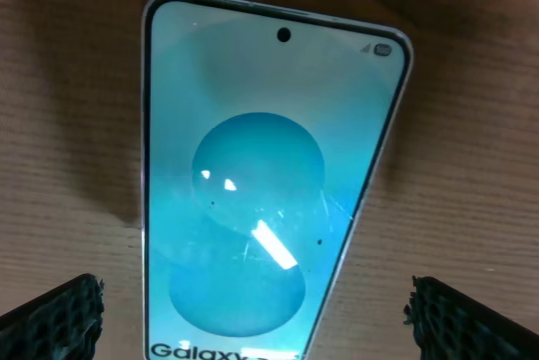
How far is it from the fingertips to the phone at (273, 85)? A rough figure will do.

6 cm.

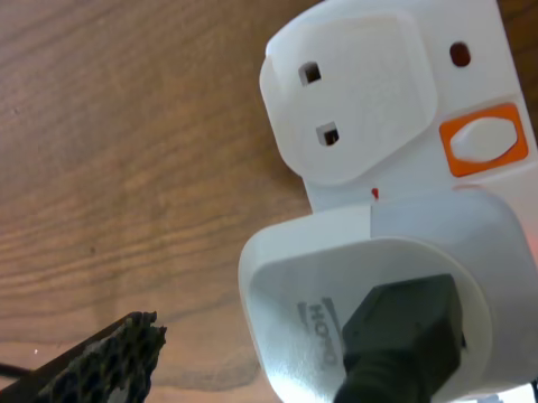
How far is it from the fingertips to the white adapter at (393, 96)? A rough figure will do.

7 cm.

